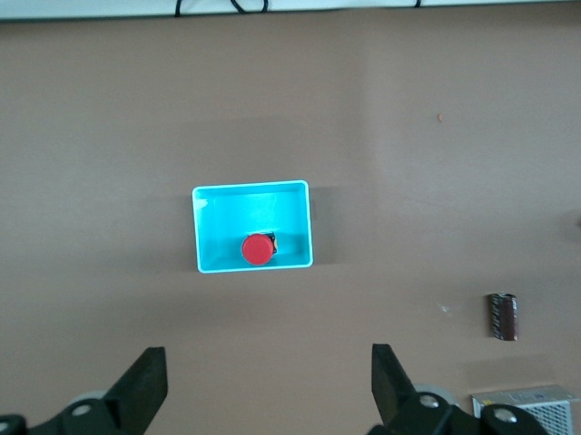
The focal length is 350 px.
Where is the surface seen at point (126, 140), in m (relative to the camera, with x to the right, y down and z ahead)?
(-0.240, -0.116, 0.504)

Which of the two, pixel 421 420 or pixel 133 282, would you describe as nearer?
pixel 421 420

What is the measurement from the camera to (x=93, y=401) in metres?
0.11

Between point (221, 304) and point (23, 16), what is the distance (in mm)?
498

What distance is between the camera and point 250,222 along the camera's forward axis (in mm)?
507

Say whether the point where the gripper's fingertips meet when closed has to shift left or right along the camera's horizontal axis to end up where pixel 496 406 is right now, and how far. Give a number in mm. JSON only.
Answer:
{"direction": "right", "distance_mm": 69}

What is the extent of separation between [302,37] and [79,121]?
0.34 meters

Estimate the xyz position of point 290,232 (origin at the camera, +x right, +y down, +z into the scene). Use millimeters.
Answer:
(-3, 16, 507)

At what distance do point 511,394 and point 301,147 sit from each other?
18.44 inches

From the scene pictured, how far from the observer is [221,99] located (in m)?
0.50

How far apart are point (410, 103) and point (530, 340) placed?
0.39 m

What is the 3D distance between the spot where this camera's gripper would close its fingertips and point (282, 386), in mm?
393

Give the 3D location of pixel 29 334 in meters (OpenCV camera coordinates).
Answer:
(-0.389, 0.167, 0.514)

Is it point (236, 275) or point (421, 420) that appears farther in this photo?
point (236, 275)

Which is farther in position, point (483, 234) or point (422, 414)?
point (483, 234)

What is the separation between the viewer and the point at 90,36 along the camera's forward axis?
499 mm

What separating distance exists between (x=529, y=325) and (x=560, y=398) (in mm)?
102

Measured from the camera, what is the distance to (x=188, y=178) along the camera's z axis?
505mm

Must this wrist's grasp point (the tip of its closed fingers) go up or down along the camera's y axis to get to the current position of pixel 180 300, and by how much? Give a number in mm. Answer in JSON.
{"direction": "down", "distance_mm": 53}

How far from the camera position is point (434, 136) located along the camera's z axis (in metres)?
0.50

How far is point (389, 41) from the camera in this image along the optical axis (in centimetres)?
49.6

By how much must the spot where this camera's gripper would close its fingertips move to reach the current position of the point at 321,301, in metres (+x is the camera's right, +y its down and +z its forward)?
(0.052, 0.054, 0.345)

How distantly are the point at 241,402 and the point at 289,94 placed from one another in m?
0.45

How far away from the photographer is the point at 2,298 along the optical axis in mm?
512

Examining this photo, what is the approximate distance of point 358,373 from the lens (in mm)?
512
